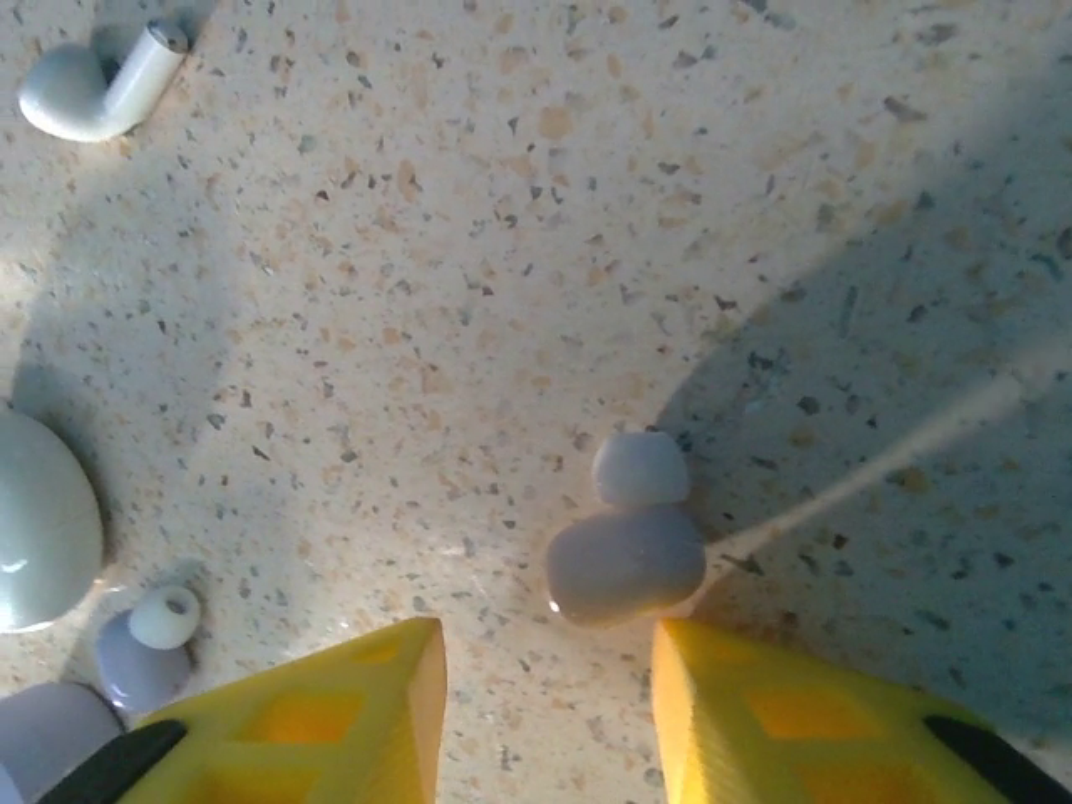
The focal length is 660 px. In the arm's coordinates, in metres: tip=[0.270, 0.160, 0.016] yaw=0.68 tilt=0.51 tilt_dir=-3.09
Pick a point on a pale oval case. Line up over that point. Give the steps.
Pale oval case: pixel (37, 518)
Where the gripper would land: (567, 629)
Error right in the picture ≈ -0.110 m
Error up in the picture ≈ 0.008 m
Picture right, in the arm's axes = (cos(yaw), sin(yaw)) = (cos(0.68), sin(0.68)) = (0.778, 0.629)
Picture up, in the arm's axes = (-sin(yaw), cos(yaw)) = (-0.629, 0.778)
Move = error right * picture right + error up * picture up = -0.110 * (0.778, 0.629) + 0.008 * (-0.629, 0.778) = (-0.091, -0.063) m
Target = tip + move = (0.270, 0.160) + (-0.091, -0.063) = (0.179, 0.097) m
Length of the move = sqrt((-0.091)^2 + (-0.063)^2) = 0.111 m
Lined up already (within 0.02 m)? 0.111 >= 0.02, so no
